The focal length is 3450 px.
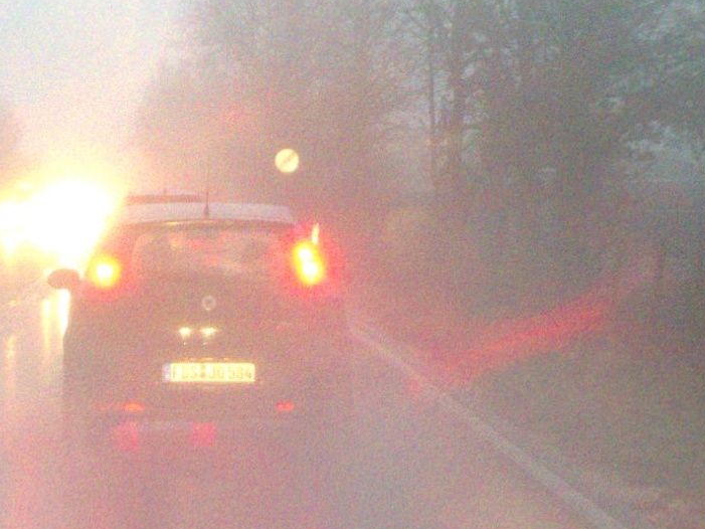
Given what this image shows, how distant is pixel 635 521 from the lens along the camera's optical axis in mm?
16003

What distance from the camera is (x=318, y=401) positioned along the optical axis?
61.2 ft

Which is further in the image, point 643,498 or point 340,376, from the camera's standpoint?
point 340,376

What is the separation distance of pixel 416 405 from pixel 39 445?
204cm

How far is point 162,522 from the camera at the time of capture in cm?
1869

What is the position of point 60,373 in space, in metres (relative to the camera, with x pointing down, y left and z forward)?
(0.59, 1.58, 18.63)

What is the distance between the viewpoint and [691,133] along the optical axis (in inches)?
1737

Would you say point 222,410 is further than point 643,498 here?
Yes

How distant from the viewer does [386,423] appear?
732 inches

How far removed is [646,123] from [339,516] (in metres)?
29.2

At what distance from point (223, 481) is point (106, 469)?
2.10ft

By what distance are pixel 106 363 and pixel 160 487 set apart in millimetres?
748

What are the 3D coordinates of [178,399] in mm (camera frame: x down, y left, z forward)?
(729, 939, 18619)

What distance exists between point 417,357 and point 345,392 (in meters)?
0.44

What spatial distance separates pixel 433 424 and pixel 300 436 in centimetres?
74

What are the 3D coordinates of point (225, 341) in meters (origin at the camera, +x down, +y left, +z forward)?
(0.41, 0.69, 18.61)

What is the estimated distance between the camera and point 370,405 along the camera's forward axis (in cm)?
1867

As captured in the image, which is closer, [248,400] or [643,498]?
[643,498]

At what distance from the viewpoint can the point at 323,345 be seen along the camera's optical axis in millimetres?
18638

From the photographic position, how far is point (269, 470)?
61.0 ft

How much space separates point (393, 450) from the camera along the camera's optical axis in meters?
18.7
